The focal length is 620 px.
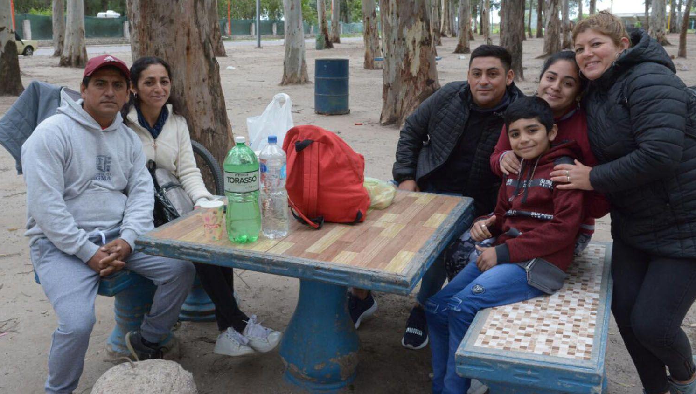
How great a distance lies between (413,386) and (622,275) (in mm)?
1132

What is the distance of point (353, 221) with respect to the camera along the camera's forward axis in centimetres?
278

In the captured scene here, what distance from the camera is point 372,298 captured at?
381 cm

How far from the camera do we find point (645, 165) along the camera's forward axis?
232 centimetres

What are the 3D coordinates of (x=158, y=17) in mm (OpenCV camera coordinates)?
(-1286, -1221, 4243)

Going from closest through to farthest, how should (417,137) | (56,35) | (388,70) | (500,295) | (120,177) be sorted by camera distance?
(500,295)
(120,177)
(417,137)
(388,70)
(56,35)

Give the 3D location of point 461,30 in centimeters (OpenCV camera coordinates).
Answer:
(534, -786, 2946)

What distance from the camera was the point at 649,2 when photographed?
48.7 meters

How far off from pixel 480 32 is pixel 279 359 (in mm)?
57339

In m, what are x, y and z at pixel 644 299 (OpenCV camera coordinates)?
(1.19, 0.41, 2.49)

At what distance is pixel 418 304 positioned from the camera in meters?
3.55

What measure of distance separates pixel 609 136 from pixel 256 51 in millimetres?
28750

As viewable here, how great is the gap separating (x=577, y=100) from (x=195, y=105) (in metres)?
2.65

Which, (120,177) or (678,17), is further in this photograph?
(678,17)

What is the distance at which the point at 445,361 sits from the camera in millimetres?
2783

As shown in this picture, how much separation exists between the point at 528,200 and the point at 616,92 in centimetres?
56

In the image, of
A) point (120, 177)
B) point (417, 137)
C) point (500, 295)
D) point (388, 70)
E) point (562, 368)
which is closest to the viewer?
point (562, 368)

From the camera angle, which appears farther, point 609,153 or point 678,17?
point 678,17

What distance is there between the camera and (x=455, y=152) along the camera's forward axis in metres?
3.46

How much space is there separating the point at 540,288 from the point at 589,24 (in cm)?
110

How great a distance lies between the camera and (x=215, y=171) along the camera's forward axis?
12.2 feet

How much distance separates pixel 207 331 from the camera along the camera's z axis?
362cm
